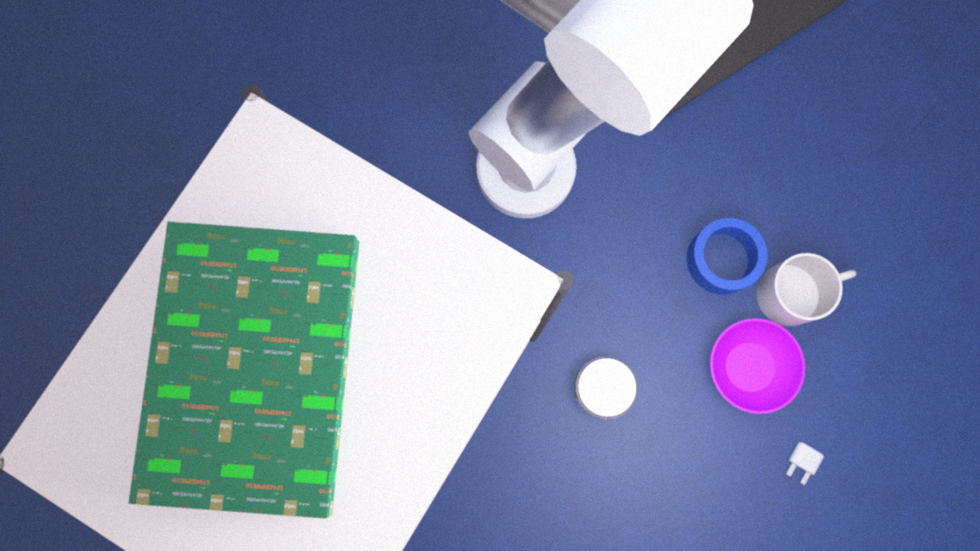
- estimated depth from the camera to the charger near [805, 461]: 1.18m
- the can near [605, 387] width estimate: 0.09m
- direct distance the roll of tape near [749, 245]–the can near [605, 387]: 0.29m
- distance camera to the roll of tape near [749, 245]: 1.22m
